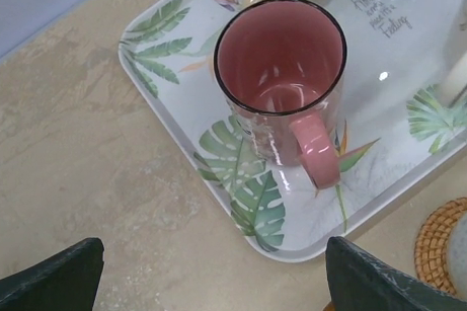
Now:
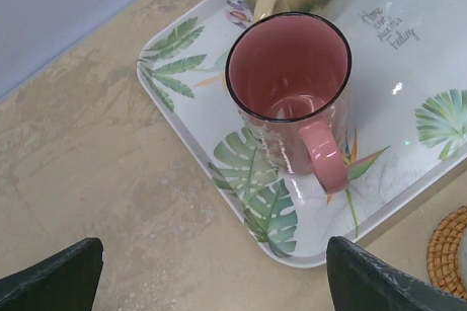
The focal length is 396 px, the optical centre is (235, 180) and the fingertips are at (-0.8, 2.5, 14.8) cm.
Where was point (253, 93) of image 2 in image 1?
[242, 82]
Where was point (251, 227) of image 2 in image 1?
[238, 220]
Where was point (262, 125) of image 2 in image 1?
[252, 117]
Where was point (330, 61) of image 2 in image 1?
[323, 50]
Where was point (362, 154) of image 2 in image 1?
[351, 146]
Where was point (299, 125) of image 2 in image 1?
[290, 118]
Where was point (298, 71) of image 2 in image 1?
[289, 60]
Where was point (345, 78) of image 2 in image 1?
[340, 70]
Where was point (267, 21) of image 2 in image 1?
[259, 7]
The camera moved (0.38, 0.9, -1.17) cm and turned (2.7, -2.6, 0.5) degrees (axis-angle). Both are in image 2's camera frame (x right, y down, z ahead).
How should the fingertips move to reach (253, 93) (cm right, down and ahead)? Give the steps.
Same point in image 1: (242, 82)
Lens distortion: small
Corrected for the turn = (242, 82) rotated by (-2.7, 2.6, -0.5) degrees = (259, 101)
Shift in y = 101 - 93 = 8 px, too small to triangulate
Depth ≈ 31.9 cm
Right of the camera = (x - centre x) * depth / focal length = (253 - 235) * 31.9 / 396 = 1.4 cm
Down from the camera = (y - centre y) * depth / focal length = (93 - 180) * 31.9 / 396 = -7.0 cm
Offset = (right, down, depth) - fingertips = (1.4, -7.0, 31.9) - (-0.8, 2.5, 14.8) = (2.2, -9.5, 17.1) cm
Between the fingers? no
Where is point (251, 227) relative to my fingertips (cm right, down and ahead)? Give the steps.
Same point in image 1: (238, 220)
Lens distortion: small
Corrected for the turn = (238, 220) rotated by (-2.7, 2.6, -0.5) degrees = (256, 239)
Shift in y = 239 - 227 = 12 px
Pixels from centre = 239 - 180 = 59 px
Depth = (focal length * move down - pixels from centre * move ahead) / shift = (396 * 0.9 - 59 * (-1.17)) / 12 = (356.4 - (-69.03)) / 12 = 425.43 / 12 = 35.5 cm
Right of the camera = (x - centre x) * depth / focal length = (251 - 235) * 35.5 / 396 = 1.4 cm
Down from the camera = (y - centre y) * depth / focal length = (227 - 180) * 35.5 / 396 = 4.2 cm
Offset = (right, down, depth) - fingertips = (1.4, 4.2, 35.5) - (-0.8, 2.5, 14.8) = (2.2, 1.7, 20.7) cm
Between the fingers? no
